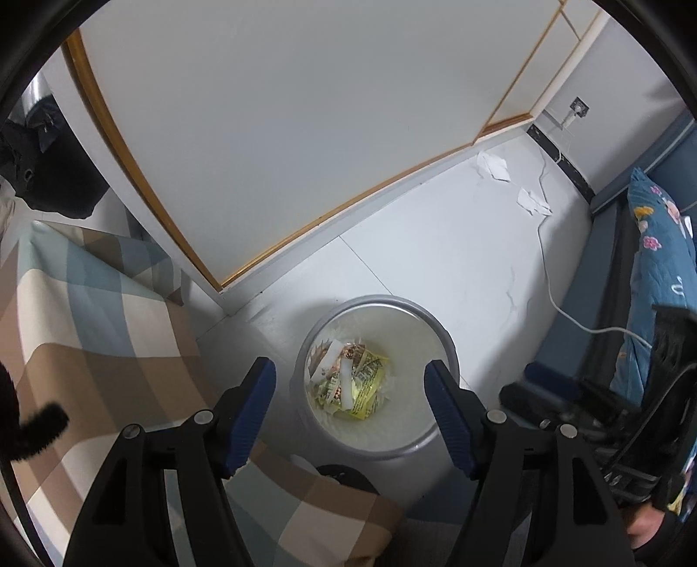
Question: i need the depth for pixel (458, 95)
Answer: 0.36 m

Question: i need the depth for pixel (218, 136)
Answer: 0.18 m

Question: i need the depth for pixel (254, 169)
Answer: 0.25 m

